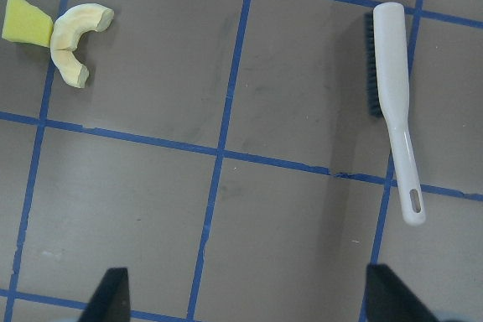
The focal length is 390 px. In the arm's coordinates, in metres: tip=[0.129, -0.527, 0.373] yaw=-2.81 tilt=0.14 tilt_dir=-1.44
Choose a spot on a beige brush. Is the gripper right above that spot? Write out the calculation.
Beige brush: pixel (395, 101)
Where the gripper would land: (219, 188)
Gap right in the image ~ 0.225 m
Gap up in the image ~ 0.110 m
Image right, in the arm's axes = (cos(yaw), sin(yaw)) = (cos(-2.81), sin(-2.81)) = (-0.946, -0.326)
Image up, in the arm's axes = (-sin(yaw), cos(yaw)) = (0.326, -0.946)
Move = gap right * image right + gap up * image up = 0.225 * (-0.946, -0.326) + 0.110 * (0.326, -0.946) = (-0.177, -0.177) m
Target = tip + move = (0.129, -0.527) + (-0.177, -0.177) = (-0.048, -0.704) m
Length of the move = sqrt((-0.177)**2 + (-0.177)**2) = 0.250 m
Lined up (within 0.02 m)? 0.250 >= 0.02, so no
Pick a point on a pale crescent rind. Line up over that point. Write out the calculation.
Pale crescent rind: pixel (76, 38)
Where the gripper would land: (219, 188)
Gap right in the image ~ -0.185 m
Gap up in the image ~ 0.203 m
Image right, in the arm's axes = (cos(yaw), sin(yaw)) = (cos(-2.81), sin(-2.81)) = (-0.946, -0.326)
Image up, in the arm's axes = (-sin(yaw), cos(yaw)) = (0.326, -0.946)
Move = gap right * image right + gap up * image up = -0.185 * (-0.946, -0.326) + 0.203 * (0.326, -0.946) = (0.241, -0.132) m
Target = tip + move = (0.129, -0.527) + (0.241, -0.132) = (0.370, -0.659) m
Length of the move = sqrt(0.241**2 + (-0.132)**2) = 0.275 m
Lined up before the move (within 0.02 m)? 0.275 >= 0.02, so no
